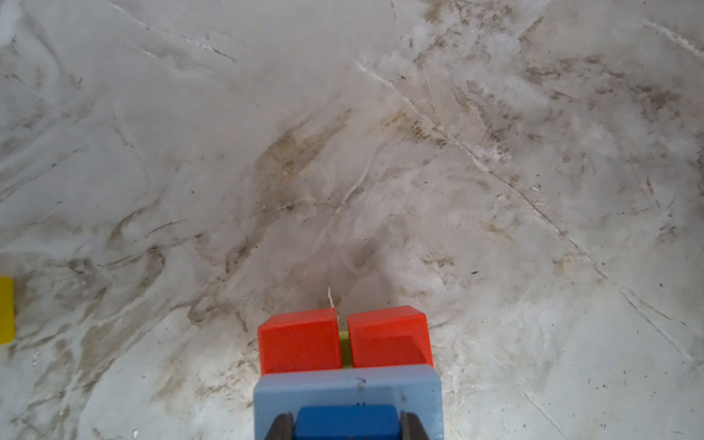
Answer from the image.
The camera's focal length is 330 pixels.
The camera is separated from the surface at [513, 17] by 187 mm.
Looking through the camera, the surface at [193, 39] is about 179 mm away.
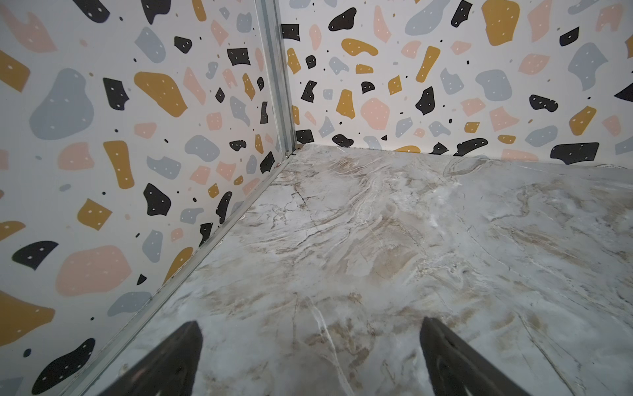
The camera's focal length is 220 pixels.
The camera is separated from the surface at [231, 32] by 361 mm.
Looking through the camera, the surface at [263, 319] is about 214 mm away.
